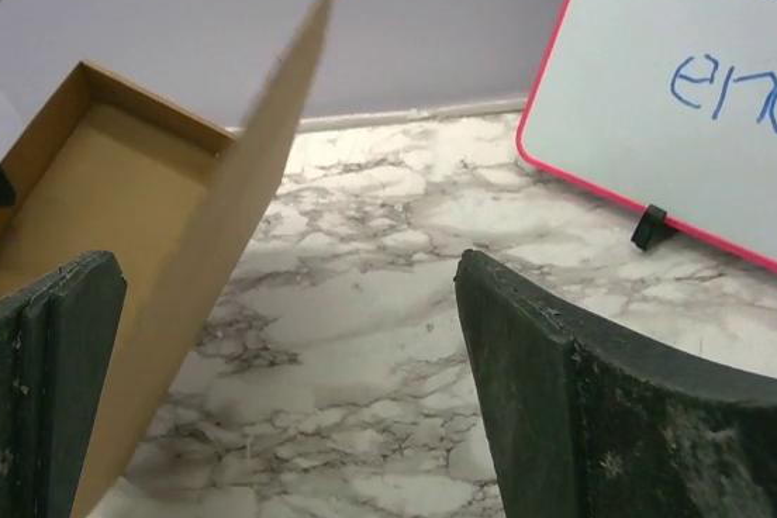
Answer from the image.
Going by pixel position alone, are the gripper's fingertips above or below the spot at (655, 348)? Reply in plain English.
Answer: In the frame, the gripper's fingertips are above the spot at (655, 348).
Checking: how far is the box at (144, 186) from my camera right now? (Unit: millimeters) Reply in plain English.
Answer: The distance between the camera and the box comes out to 499 mm.
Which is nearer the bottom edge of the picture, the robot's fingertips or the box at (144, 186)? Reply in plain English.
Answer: The robot's fingertips are nearer the bottom of the picture than the box at (144, 186).
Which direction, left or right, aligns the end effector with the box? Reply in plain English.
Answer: To reach the box, the hand has to go left.
